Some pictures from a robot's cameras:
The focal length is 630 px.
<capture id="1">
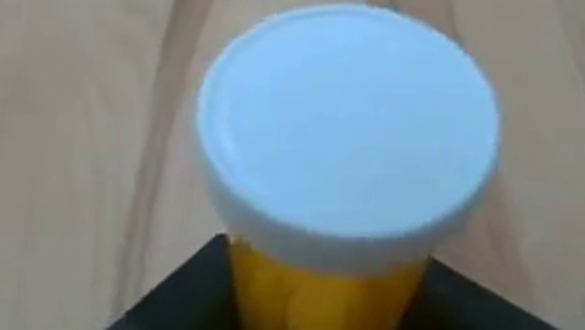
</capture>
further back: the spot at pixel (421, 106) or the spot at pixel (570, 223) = The spot at pixel (570, 223)
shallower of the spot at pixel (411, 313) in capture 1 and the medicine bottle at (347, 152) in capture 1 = The medicine bottle at (347, 152) in capture 1
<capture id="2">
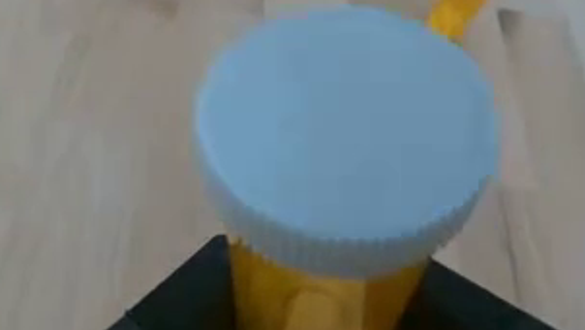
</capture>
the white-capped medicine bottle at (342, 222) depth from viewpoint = 4.9cm
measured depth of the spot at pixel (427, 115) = 5.4cm
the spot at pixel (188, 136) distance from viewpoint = 28.2cm
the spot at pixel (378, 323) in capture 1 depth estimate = 7.4cm
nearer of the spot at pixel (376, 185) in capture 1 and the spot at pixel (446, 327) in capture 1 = The spot at pixel (376, 185) in capture 1
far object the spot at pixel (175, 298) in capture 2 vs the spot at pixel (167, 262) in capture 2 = The spot at pixel (167, 262) in capture 2
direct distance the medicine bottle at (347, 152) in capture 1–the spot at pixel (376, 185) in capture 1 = 0.4cm
